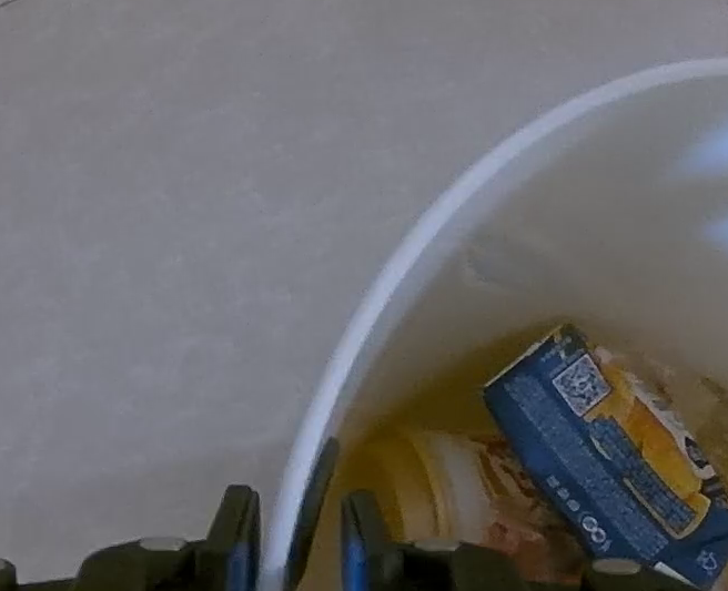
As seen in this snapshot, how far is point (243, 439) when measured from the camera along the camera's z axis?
378 mm

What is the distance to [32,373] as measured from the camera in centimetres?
38.0

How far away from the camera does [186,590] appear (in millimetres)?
101

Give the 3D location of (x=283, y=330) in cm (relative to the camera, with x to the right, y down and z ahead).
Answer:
(-3.8, 1.7, 39.7)

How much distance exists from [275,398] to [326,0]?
0.769 feet

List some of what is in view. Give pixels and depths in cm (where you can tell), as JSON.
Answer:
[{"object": "blue carton", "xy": [613, 454], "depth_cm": 26.7}, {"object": "yellowish cup", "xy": [424, 475]}]

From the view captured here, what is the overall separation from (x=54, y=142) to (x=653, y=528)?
34.6 centimetres

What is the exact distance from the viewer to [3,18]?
0.444 meters

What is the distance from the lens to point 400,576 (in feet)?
0.349

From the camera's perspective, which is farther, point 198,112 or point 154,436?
point 198,112

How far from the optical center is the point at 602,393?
0.897 ft

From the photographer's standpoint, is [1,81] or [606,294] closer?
[606,294]

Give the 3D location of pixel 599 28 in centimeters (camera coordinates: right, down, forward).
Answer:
(14.5, -16.3, 47.9)

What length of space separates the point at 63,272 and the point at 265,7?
0.191m

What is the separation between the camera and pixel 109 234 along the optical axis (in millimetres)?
406

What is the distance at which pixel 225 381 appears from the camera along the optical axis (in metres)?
0.386

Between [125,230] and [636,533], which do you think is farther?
[125,230]

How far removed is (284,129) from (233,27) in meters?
0.075
